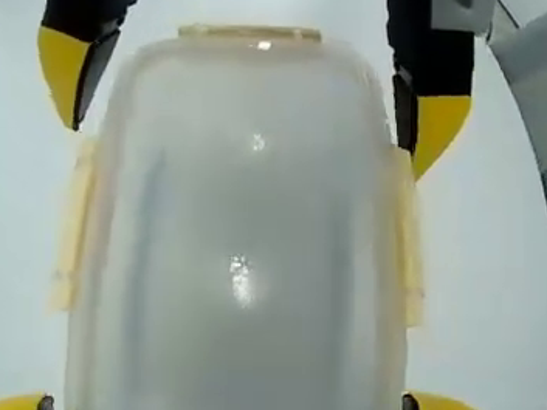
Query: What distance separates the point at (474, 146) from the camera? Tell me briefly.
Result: Maybe 21.7 centimetres.
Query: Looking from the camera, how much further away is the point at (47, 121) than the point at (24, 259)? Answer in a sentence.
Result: The point at (47, 121) is 3.6 centimetres farther back.
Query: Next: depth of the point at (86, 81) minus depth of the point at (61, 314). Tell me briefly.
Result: Approximately -5.0 centimetres.
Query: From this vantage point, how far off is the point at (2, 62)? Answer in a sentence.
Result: The depth is 22.0 centimetres.
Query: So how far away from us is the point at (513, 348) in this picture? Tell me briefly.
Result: About 16.6 centimetres from the camera.
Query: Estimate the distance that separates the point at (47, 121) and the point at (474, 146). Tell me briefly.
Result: Roughly 32.0 centimetres in a straight line.
